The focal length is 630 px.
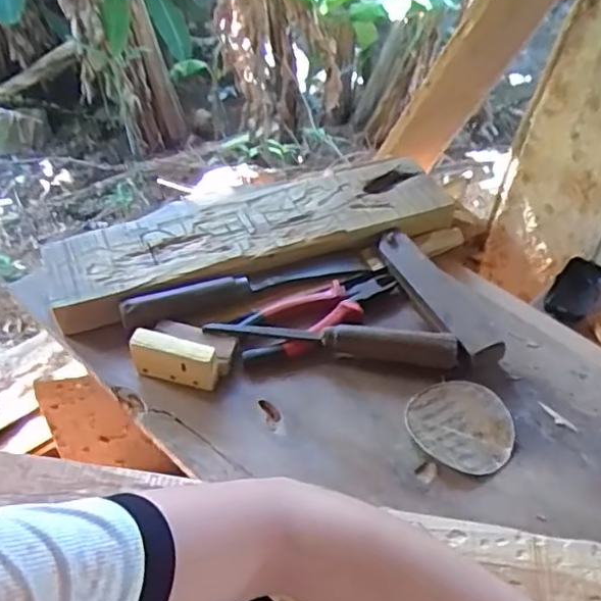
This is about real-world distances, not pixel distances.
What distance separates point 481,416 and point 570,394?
3.77 inches

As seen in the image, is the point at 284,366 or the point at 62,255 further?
the point at 62,255

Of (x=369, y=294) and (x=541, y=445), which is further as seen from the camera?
(x=369, y=294)

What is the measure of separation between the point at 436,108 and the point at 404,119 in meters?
0.054

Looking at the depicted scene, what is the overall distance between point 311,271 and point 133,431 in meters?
0.568

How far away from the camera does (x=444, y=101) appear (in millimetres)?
1017

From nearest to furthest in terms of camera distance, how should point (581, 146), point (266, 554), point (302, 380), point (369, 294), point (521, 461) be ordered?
point (266, 554) → point (521, 461) → point (302, 380) → point (369, 294) → point (581, 146)

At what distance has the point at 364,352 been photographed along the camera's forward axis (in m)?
0.612

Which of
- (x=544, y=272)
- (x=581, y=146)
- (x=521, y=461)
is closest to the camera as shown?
(x=521, y=461)

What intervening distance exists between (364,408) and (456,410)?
84mm

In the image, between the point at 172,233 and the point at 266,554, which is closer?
the point at 266,554

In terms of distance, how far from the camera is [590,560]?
0.472m

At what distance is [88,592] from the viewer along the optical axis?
324 millimetres

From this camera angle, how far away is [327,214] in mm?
731

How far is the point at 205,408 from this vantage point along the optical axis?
0.581 meters

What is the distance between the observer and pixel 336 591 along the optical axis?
399mm

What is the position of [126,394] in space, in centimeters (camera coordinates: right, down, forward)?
(-16.5, 8.9, 59.3)

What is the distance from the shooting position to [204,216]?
0.729 metres

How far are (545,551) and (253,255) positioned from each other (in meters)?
0.397

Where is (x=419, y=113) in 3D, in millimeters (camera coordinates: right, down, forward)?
(192, -300, 1011)

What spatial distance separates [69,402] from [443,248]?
0.674 m

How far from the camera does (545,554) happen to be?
476 mm

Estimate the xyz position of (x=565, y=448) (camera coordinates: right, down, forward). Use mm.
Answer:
(232, 129, 550)
